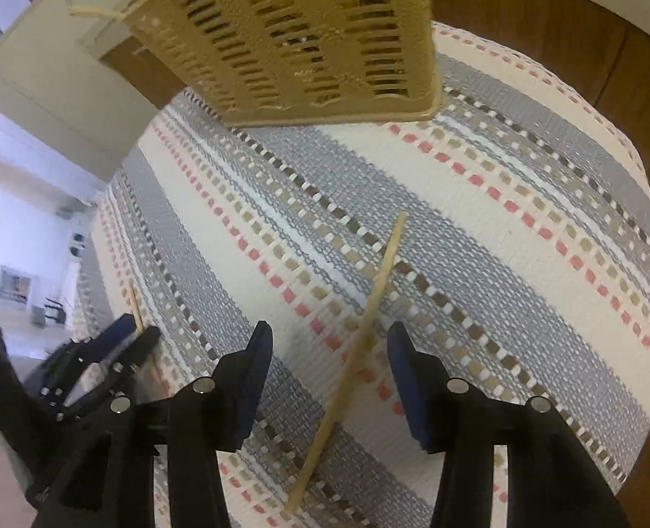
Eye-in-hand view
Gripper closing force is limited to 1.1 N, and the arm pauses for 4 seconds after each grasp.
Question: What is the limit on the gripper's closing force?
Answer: The closing force is limited to 1.1 N.

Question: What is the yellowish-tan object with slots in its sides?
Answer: A plastic basket

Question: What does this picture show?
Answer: A black gripper is positioned around a thin wooden stick on a striped woven surface, near a plastic basket.

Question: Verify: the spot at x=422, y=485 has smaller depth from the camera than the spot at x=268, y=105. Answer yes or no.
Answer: yes

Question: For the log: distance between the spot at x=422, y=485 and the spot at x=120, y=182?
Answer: approximately 413 mm

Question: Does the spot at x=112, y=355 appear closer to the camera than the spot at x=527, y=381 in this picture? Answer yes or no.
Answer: no

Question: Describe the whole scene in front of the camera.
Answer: A thin wooden stick lies on a striped woven fabric in grey, cream and red, with black gripper fingers on both sides of it. A yellowish-tan plastic basket with slotted sides stands at the top, and part of a second stick shows behind the gripper on the left. Wooden flooring or a wooden surface is visible at the upper right, and a bright room is blurred at the far left.

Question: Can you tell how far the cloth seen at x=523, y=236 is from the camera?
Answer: approximately 137 mm

